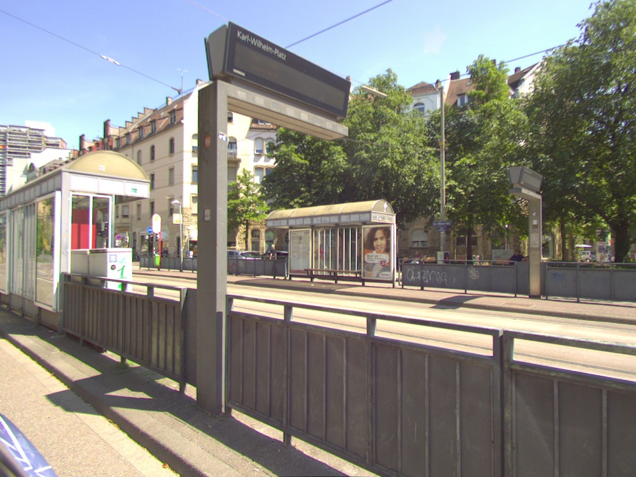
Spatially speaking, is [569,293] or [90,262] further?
[569,293]

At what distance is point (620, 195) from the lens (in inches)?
770

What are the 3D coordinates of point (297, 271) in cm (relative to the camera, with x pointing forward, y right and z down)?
(1642, -84, 132)

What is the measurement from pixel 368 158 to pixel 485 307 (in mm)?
17830

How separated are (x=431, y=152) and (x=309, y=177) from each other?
36.8 feet

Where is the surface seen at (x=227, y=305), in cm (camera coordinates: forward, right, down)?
(1055, -241, 174)

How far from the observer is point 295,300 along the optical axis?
11.5 meters

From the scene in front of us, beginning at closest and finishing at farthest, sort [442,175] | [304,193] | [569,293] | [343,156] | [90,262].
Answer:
[90,262], [569,293], [442,175], [343,156], [304,193]

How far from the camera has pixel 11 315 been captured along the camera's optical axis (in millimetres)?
8432

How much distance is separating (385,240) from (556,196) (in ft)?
27.5

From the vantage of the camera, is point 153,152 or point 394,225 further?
point 153,152

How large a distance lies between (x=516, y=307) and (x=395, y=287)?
4.68 m

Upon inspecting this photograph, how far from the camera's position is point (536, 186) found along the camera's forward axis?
9.96m

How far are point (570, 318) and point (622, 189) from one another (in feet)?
45.5

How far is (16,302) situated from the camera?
8.50 m

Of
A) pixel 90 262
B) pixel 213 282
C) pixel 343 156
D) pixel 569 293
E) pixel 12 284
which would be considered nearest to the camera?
pixel 90 262

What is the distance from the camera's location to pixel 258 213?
4607 centimetres

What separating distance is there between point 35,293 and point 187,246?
37.4m

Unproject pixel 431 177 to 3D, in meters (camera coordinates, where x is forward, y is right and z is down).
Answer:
(22.44, 6.49, -3.36)

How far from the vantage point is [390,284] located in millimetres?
13408

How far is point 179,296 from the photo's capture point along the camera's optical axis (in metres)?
12.7

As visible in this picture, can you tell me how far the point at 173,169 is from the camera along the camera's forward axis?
150ft

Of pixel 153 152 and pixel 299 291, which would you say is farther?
pixel 153 152
